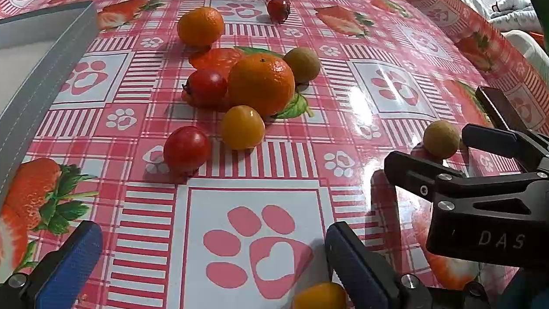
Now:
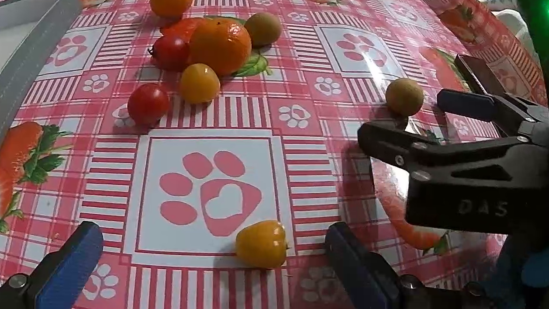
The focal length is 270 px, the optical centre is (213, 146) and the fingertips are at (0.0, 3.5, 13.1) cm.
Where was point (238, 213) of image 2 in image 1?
[290, 273]
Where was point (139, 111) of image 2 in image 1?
[177, 158]
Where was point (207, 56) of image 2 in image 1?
[249, 96]
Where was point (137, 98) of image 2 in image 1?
[175, 142]
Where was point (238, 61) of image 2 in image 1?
[283, 103]
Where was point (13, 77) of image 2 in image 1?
[29, 101]
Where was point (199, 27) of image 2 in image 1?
[239, 63]
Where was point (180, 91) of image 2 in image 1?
[219, 134]
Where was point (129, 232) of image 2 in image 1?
[171, 296]
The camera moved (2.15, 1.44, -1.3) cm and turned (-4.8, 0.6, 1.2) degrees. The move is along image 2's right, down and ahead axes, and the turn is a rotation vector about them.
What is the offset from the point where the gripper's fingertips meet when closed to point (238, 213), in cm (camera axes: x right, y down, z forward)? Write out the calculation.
In image 1: (290, 273)
Lens distortion: too large to triangulate
Depth by eye ≈ 12.1 cm
Right of the camera = (x - centre x) × depth / focal length = (238 - 213) × 12.1 / 270 = 1.1 cm
Down from the camera = (y - centre y) × depth / focal length = (213 - 146) × 12.1 / 270 = 3.0 cm
Offset = (right, down, depth) - fingertips = (1.1, 3.0, 12.1) - (0.0, 3.5, 13.1) = (1.1, -0.5, -1.0) cm
Between the fingers? yes
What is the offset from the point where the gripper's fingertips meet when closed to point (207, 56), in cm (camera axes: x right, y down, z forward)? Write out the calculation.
In image 1: (249, 96)
Lens distortion: small
Without the rotation = (249, 96) rotated by (4.8, -0.6, -1.2) degrees = (245, 72)
Shift in x = 245 - 207 = 38 px
Pixels from centre = 245 - 213 = 32 px
Depth = (focal length × move right - pixels from centre × move ahead) / shift = (270 × 2.15 - 32 × (-1.3)) / 38 = (580.5 - (-41.6)) / 38 = 622.1 / 38 = 16.4 cm
Right of the camera ≈ -0.4 cm
Down from the camera ≈ -5.7 cm
Offset = (right, down, depth) - fingertips = (-0.4, -5.7, 16.4) - (0.0, 3.5, 13.1) = (-0.4, -9.2, 3.3) cm
Between the fingers? no
